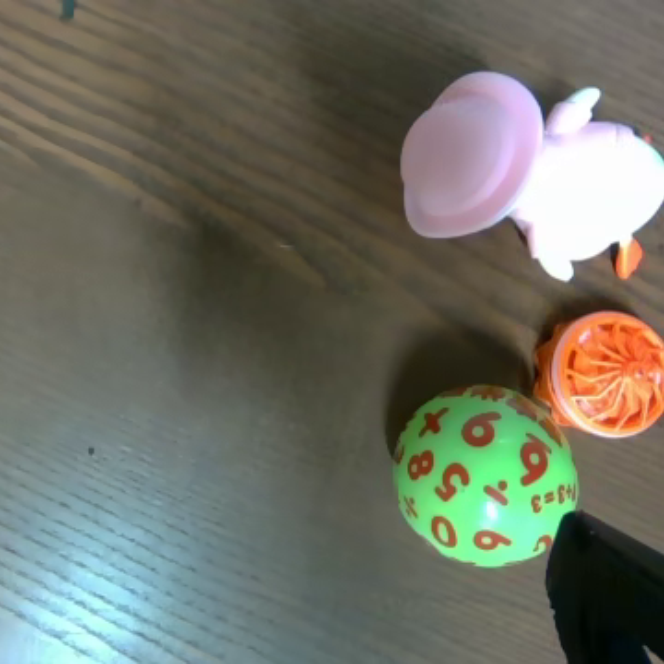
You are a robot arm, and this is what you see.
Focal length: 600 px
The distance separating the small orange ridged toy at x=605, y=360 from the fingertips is 20.9 cm.
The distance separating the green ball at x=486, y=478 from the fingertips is 12.9 cm.
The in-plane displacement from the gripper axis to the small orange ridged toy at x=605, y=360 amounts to 14.5 cm right and 4.5 cm down.
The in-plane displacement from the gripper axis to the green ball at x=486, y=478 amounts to 7.7 cm right and 5.8 cm down.
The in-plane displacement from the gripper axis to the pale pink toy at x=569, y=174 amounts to 12.5 cm right and 2.5 cm up.
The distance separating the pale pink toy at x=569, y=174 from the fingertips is 21.2 cm.
